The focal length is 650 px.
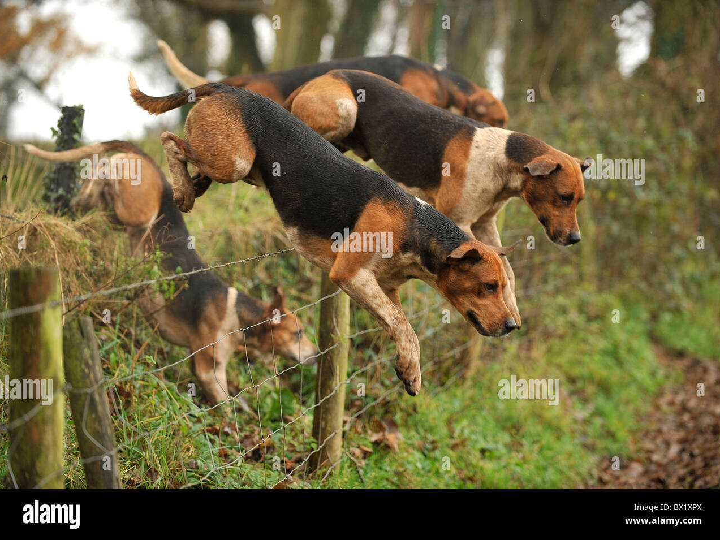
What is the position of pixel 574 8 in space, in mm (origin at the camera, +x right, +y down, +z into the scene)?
(4417, -5381, 13361)

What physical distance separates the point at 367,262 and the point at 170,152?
138cm

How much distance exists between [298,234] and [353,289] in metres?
0.49

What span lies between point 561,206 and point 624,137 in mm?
8567

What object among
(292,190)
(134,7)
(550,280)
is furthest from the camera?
(134,7)

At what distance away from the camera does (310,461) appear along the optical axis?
4.82 metres

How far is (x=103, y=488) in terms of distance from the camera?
2.56 meters

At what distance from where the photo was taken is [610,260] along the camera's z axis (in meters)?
10.9

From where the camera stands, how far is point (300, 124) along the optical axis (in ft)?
12.0

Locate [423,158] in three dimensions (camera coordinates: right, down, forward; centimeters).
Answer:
(41, -73, 423)

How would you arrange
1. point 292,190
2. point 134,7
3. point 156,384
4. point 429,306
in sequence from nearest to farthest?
1. point 292,190
2. point 156,384
3. point 429,306
4. point 134,7

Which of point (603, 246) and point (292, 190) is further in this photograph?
point (603, 246)

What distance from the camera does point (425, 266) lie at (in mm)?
3321

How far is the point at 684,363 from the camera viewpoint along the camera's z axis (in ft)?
32.5

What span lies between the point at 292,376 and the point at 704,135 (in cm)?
1023

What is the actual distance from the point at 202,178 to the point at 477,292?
1.76 meters

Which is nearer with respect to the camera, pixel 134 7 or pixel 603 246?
pixel 603 246

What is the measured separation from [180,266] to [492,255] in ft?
8.98

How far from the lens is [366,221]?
330 cm

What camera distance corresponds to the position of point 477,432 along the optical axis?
6.52m

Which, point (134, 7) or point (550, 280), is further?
point (134, 7)

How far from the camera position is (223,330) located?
5.15 metres

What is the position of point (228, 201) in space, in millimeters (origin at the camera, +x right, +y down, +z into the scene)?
(-1461, -768, 7251)
